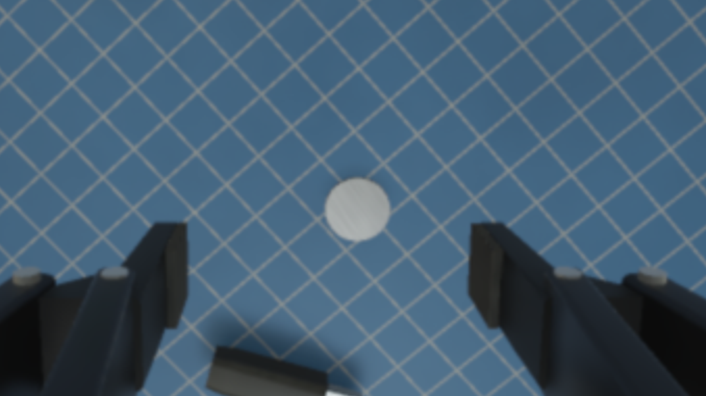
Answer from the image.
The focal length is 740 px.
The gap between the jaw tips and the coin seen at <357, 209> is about 6.1 cm.
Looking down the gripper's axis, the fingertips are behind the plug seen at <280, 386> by 5.1 cm.
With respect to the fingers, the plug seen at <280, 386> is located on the left.
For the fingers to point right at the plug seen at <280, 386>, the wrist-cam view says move down.
